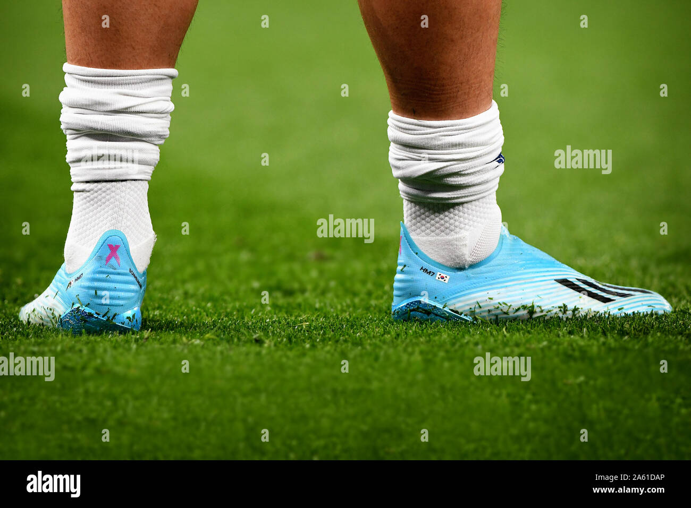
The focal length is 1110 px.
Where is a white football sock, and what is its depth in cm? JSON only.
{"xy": [114, 154], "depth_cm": 105.7}
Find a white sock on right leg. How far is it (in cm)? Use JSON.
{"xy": [449, 183], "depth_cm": 107.8}
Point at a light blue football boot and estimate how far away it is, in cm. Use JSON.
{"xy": [506, 286], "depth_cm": 113.0}
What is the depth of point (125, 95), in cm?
103.9
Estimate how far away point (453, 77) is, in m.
1.046
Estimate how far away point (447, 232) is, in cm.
111.5
